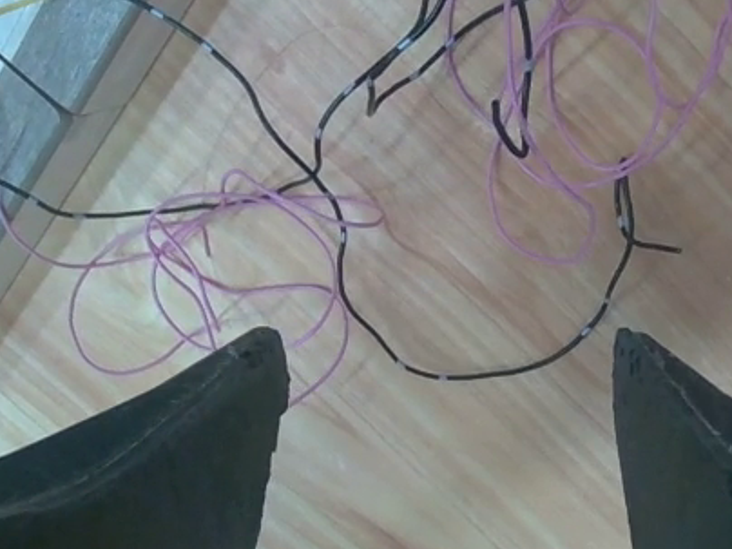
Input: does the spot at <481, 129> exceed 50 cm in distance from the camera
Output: No.
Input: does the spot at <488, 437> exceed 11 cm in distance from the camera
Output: Yes.
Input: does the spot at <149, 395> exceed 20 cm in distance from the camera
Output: No.
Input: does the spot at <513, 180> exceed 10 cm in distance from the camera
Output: Yes.
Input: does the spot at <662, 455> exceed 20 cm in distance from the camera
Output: No.
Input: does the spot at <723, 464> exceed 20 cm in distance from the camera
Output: No.
